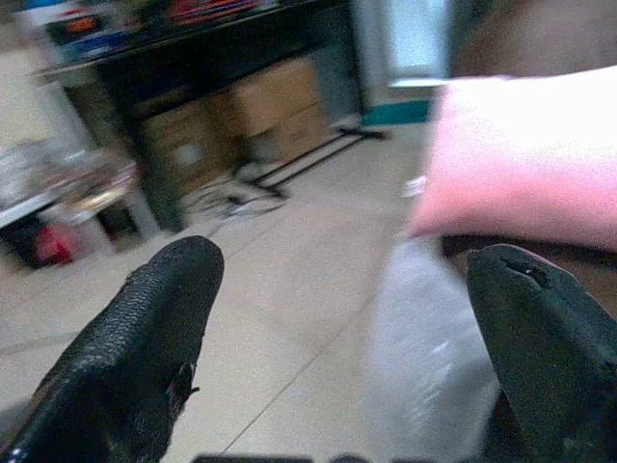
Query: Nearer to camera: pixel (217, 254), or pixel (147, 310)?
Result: Pixel (147, 310).
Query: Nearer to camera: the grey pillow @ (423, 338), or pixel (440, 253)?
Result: The grey pillow @ (423, 338).
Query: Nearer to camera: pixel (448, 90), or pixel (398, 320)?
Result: Pixel (398, 320).
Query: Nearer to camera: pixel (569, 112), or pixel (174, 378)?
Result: Pixel (174, 378).
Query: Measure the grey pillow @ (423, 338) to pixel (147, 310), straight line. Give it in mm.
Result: 488 mm.
